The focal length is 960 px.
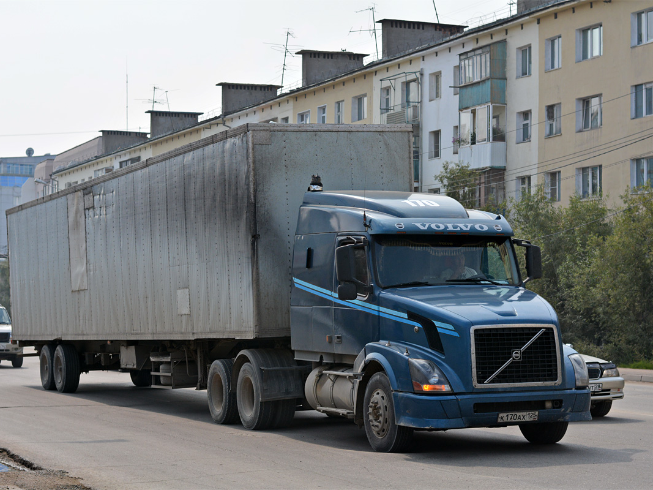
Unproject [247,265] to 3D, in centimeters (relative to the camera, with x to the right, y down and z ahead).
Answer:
(-104, 27, 1272)

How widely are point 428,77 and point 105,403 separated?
32973mm

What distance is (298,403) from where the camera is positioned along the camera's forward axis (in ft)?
42.0

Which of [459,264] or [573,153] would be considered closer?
[459,264]

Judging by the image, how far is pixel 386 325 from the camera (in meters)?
10.5

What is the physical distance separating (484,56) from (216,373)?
105 feet

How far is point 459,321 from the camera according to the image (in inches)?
383

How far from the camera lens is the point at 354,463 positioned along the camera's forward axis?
31.5 feet

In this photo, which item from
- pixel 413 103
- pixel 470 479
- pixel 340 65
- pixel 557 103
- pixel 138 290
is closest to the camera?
pixel 470 479

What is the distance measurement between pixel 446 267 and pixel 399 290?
0.67 m

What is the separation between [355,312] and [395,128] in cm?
355

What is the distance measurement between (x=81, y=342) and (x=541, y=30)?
27.4m

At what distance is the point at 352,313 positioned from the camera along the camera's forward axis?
11045mm

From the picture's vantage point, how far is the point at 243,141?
12.8 m

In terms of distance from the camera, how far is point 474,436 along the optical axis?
11.9 m

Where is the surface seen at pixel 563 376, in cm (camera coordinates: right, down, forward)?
(249, 139, 1007)

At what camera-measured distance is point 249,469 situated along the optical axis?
30.6 feet

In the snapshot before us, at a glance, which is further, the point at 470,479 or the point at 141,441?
the point at 141,441

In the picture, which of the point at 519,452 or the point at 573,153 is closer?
the point at 519,452

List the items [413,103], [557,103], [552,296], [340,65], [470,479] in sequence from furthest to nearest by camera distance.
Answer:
[340,65] > [413,103] > [557,103] > [552,296] > [470,479]

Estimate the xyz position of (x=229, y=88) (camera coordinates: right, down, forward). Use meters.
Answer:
(-6.63, -10.66, 65.49)

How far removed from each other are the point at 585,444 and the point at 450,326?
2538 millimetres

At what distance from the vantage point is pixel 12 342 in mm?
23306
